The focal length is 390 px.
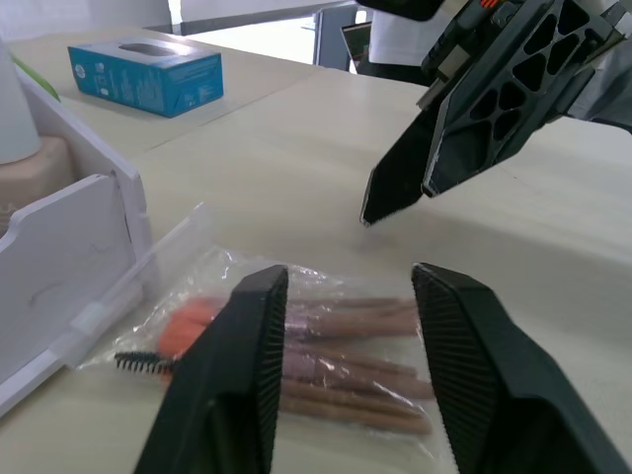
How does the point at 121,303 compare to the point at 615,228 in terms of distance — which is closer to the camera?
the point at 121,303

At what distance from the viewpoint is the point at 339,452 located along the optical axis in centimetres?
13.3

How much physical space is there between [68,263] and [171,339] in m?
0.050

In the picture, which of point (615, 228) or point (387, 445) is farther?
point (615, 228)

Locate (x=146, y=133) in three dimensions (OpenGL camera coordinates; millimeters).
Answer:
(-155, 97, -357)

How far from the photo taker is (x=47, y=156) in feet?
0.445

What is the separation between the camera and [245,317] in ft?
0.229

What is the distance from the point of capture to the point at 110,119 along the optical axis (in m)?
0.376

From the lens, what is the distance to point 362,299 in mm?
193

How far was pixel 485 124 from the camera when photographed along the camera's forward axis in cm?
13.1

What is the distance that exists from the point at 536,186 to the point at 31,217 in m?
0.337

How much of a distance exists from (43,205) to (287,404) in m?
0.107

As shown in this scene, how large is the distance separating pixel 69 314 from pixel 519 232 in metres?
0.257

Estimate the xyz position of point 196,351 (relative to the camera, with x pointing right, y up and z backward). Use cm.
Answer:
(-1.9, -1.9, -6.4)

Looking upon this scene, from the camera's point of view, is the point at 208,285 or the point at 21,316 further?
the point at 208,285

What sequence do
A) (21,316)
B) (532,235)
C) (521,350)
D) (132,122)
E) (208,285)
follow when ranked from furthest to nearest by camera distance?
(132,122)
(532,235)
(208,285)
(21,316)
(521,350)

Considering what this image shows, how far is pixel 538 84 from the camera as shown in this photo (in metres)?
0.129

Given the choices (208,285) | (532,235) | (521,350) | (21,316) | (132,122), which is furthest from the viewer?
(132,122)

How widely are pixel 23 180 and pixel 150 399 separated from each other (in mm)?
90

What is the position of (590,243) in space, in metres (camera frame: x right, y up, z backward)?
(0.182, -0.003, -0.251)

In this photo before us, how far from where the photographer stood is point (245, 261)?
0.213 meters

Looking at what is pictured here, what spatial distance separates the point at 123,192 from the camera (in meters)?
0.147

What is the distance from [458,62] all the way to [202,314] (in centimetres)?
14.7
